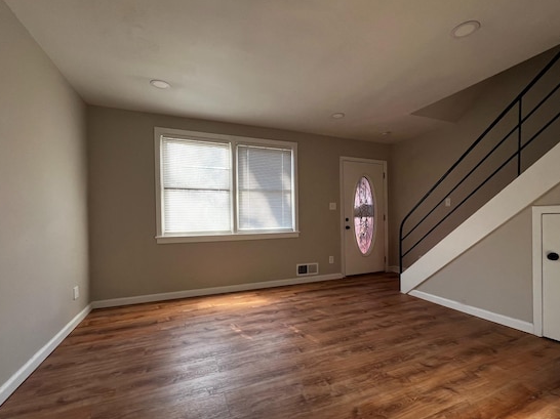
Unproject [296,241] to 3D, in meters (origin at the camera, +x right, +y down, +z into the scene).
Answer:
(0.30, 0.54, 4.49)

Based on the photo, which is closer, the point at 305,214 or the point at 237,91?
the point at 237,91

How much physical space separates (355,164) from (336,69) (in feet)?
8.37

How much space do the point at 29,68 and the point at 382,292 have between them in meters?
4.32

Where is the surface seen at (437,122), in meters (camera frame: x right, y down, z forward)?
(2.49, -1.36, 4.19)

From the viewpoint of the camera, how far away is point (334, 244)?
15.6 ft

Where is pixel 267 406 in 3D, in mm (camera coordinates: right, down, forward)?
(-68, 1131, 1505)

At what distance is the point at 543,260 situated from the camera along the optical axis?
2.23 meters

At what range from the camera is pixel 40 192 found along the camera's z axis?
229 cm

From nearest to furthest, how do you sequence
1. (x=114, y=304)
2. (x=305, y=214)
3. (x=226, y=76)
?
(x=226, y=76) < (x=114, y=304) < (x=305, y=214)

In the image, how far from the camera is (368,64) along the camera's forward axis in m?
2.56

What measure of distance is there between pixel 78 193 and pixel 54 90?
1040mm

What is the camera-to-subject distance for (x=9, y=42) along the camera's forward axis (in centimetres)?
199

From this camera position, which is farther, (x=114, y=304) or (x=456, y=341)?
(x=114, y=304)

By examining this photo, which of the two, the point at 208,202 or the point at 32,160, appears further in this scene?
the point at 208,202

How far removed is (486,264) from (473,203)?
5.21 ft

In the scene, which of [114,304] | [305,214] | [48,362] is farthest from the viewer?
[305,214]

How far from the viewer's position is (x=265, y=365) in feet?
6.39

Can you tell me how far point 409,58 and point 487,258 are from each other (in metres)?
2.13

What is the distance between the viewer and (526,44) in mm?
2228

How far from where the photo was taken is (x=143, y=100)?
3.42 metres

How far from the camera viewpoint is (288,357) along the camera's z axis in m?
2.05

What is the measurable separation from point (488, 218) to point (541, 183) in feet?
1.76
